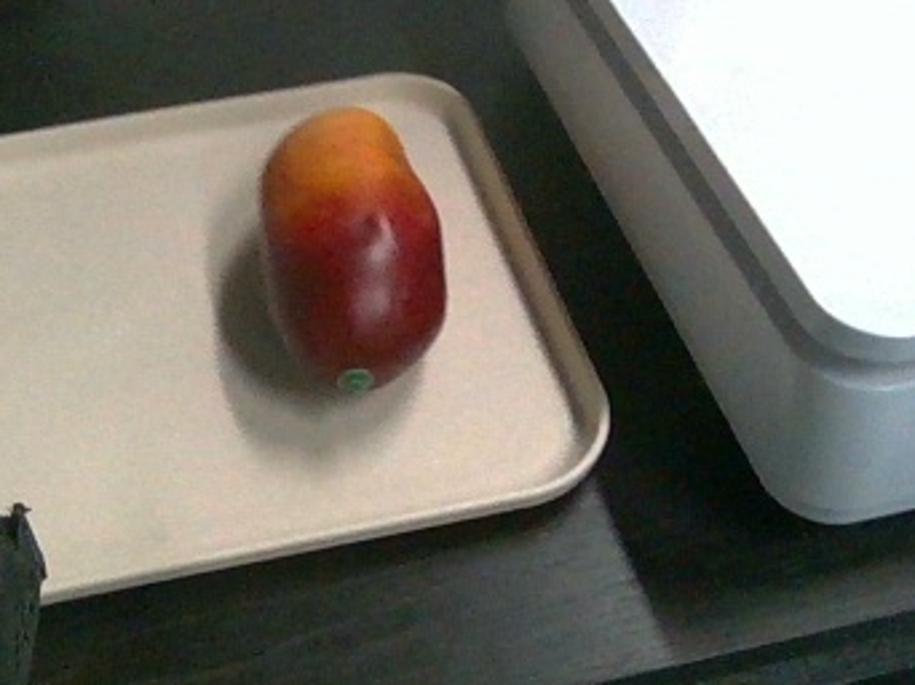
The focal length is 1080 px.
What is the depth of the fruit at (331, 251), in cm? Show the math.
Actual span ~ 5.7 cm
Edge pixels: (262, 259), (440, 239)
Apparent span = sqrt((440 - 262)**2 + (259 - 239)**2) = 179 px
Depth = focal length * actual span / apparent span = 1080 * 5.7 / 179 = 34.4 cm
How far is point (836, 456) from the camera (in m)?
0.277
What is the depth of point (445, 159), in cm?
43.6
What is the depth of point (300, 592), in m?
0.311
